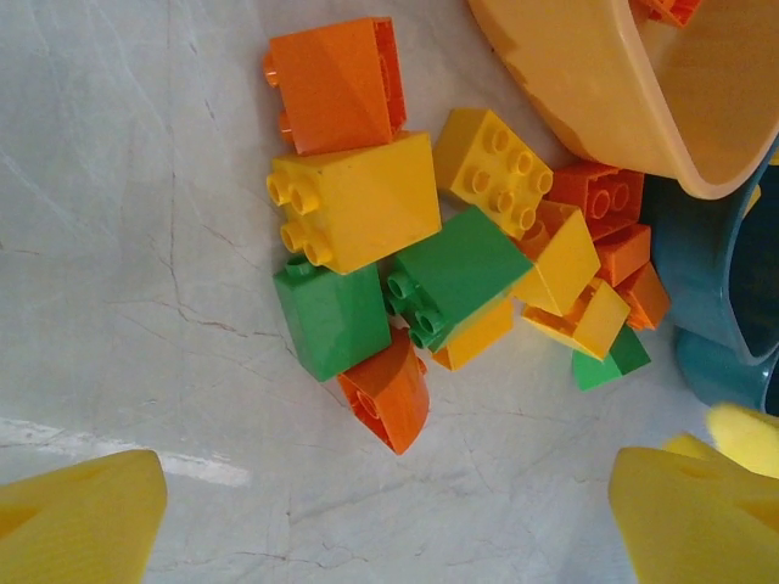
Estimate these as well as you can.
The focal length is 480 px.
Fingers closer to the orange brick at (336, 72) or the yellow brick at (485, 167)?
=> the orange brick
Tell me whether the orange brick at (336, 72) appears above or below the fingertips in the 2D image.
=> above
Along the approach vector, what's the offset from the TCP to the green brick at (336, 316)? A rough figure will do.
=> ~7 centimetres
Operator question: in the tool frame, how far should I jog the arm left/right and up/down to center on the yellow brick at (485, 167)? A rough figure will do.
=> 4 centimetres right / 4 centimetres up
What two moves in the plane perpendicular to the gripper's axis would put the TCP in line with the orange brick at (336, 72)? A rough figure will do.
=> 1 centimetre left / 7 centimetres up
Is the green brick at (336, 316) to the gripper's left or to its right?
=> left
